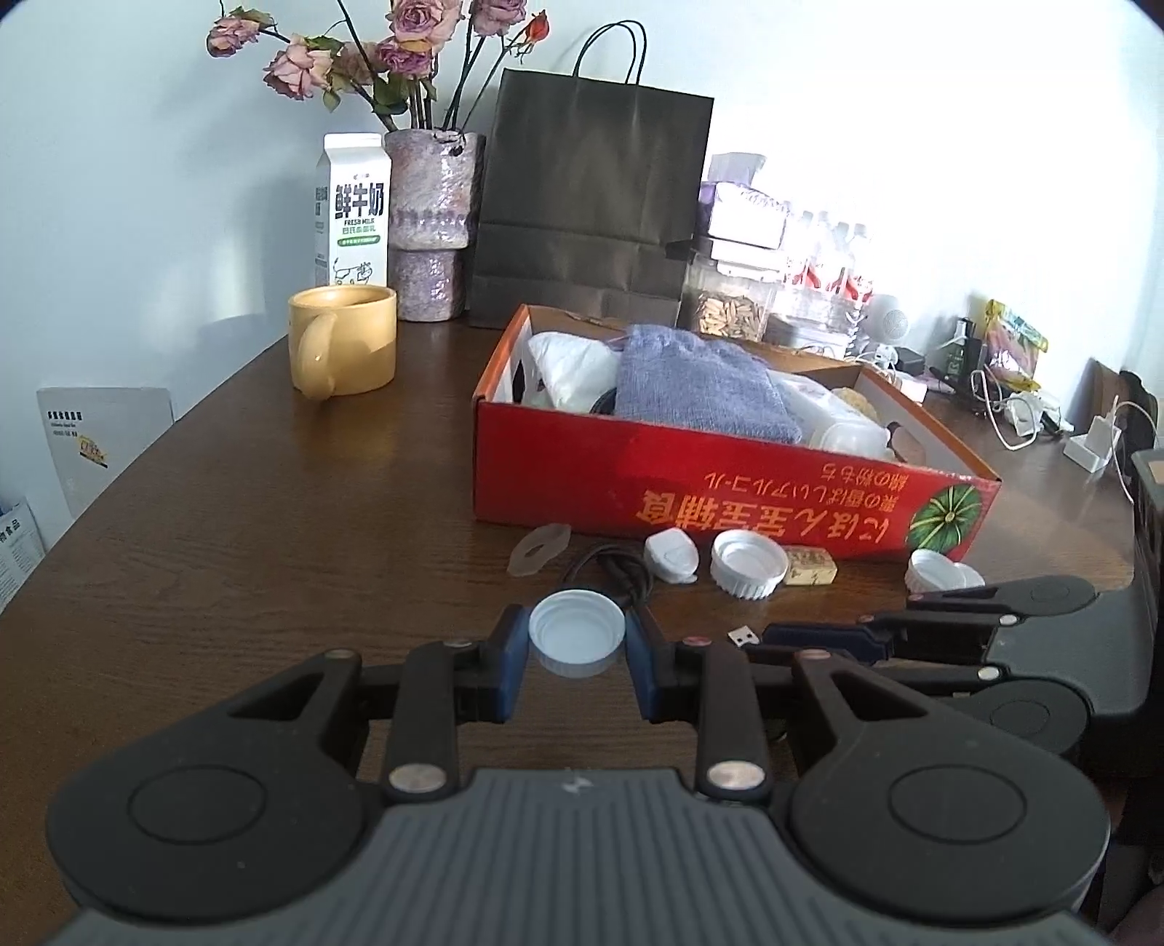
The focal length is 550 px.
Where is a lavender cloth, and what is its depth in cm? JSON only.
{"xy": [676, 379], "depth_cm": 30.2}
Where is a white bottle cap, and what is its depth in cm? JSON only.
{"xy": [749, 563], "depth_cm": 27.3}
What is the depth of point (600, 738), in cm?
18.6
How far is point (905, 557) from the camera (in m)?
0.302
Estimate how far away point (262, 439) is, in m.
0.341
